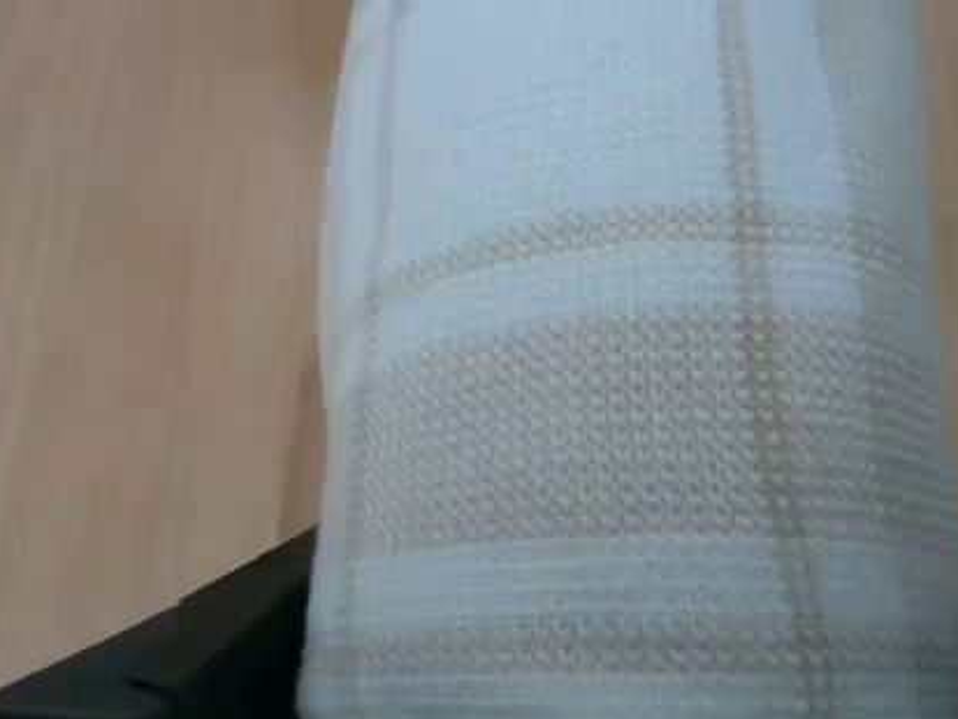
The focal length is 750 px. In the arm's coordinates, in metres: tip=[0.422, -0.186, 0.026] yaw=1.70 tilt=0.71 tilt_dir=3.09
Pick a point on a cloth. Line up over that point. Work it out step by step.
Cloth: at (641, 592)
Spot straight below the gripper: (607, 556)
Error right in the image ≈ -0.005 m, after correcting for the viewing angle (in raw pixels, the point is right of the landing spot)
Error up in the image ≈ -0.009 m
Image right, in the arm's axes = (cos(yaw), sin(yaw)) = (cos(1.70), sin(1.70)) = (-0.129, 0.992)
Image up, in the arm's axes = (-sin(yaw), cos(yaw)) = (-0.992, -0.129)
Move = error right · image right + error up · image up = -0.005 · (-0.129, 0.992) + (-0.009) · (-0.992, -0.129) = (0.010, -0.004) m
New position = tip + move = (0.422, -0.186) + (0.010, -0.004) = (0.432, -0.190) m
Length of the move = √(0.010² + (-0.004)²) = 0.011 m
Lined up before the move (within 0.02 m)? 0.011 < 0.02, so yes
